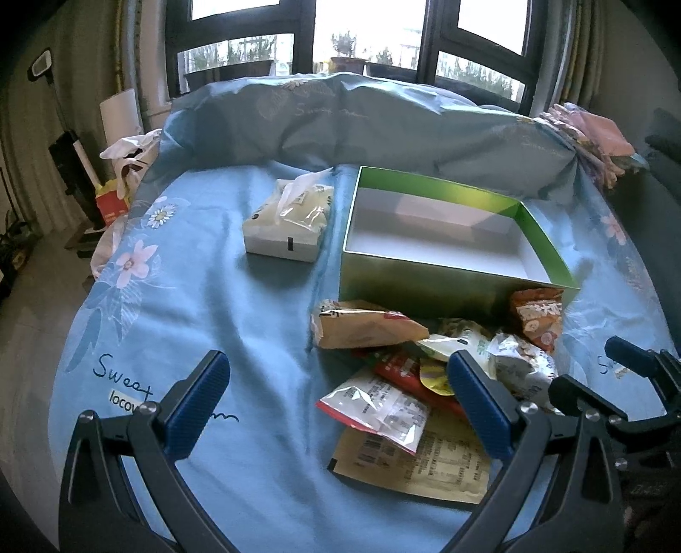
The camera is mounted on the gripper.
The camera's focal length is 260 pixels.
closer to camera (the spot at pixel column 300, row 120 vs the spot at pixel column 542, row 294): The spot at pixel column 542, row 294.
est. distance the spot at pixel column 300, row 120 to the spot at pixel column 490, row 173: 46 cm.
viewer distance to the spot at pixel column 490, row 173: 52 cm.
depth at the spot at pixel column 467, row 479: 14 cm.
lens-to-spot at pixel column 159, row 92 distance: 72 cm.
3D dist the spot at pixel column 159, row 92 to the spot at pixel column 467, row 479: 147 cm.
depth reading for the spot at pixel column 260, row 413: 17 cm.
the spot at pixel column 370, row 313 depth (from camera): 18 cm.
